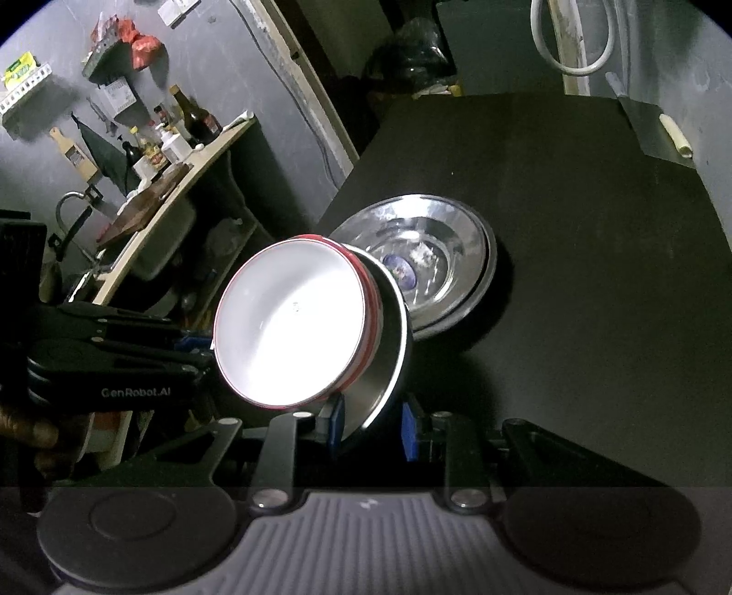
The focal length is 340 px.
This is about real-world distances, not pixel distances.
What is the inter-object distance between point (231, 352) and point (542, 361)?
8.09 inches

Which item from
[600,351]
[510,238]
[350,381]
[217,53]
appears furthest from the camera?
[217,53]

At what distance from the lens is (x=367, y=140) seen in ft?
3.697

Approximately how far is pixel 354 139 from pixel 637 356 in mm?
1091

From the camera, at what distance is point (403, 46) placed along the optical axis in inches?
53.65

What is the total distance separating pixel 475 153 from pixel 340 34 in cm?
170.2

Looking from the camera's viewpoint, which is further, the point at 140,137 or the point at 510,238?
the point at 140,137

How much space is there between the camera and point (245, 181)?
1.197m

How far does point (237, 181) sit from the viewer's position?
1149 mm

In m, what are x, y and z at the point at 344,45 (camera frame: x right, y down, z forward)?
(-0.156, -1.508, 1.443)

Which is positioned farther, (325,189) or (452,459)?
(325,189)

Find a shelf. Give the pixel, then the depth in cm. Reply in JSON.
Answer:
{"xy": [202, 159], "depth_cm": 90.6}

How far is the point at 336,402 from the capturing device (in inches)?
4.86

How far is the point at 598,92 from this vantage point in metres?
0.523

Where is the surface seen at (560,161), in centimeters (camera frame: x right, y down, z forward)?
(22.3, -18.4, 32.7)

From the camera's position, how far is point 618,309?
218 mm

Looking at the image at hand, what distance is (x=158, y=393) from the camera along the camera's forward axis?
0.128 meters

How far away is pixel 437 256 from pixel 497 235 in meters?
0.065
